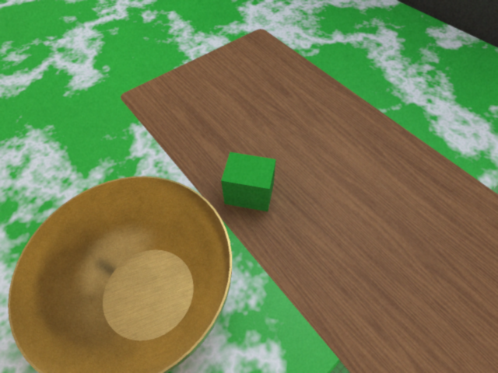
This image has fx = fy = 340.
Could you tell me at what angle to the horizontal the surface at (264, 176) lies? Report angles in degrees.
0
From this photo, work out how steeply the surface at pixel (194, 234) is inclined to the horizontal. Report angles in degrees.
54
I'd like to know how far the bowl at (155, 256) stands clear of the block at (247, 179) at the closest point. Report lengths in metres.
0.041
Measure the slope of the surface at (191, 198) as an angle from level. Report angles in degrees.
82
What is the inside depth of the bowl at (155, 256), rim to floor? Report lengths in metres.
0.077
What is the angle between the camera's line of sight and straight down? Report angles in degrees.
33
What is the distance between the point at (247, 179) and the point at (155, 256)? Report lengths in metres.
0.127
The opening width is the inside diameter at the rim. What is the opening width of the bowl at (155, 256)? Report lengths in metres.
0.171
